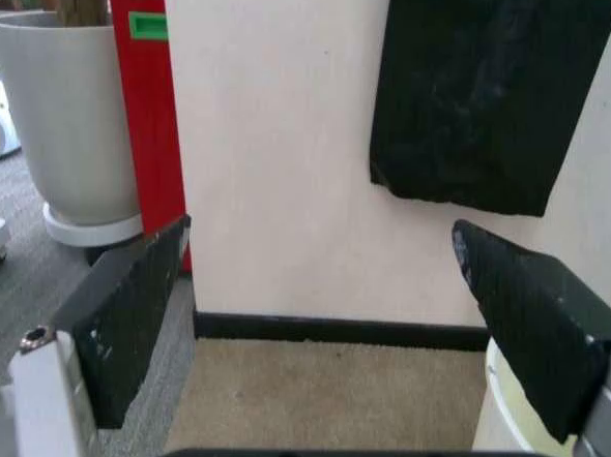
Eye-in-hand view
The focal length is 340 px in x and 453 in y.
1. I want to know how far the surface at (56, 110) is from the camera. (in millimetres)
Close to 777 mm.
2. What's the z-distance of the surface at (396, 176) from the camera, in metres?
0.624 m.
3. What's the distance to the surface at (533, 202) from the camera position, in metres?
Roughly 0.615 m from the viewpoint.
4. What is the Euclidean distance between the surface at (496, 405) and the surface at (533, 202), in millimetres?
approx 349 mm
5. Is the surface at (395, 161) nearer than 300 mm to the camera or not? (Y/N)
N
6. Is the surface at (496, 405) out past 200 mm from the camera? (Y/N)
Y
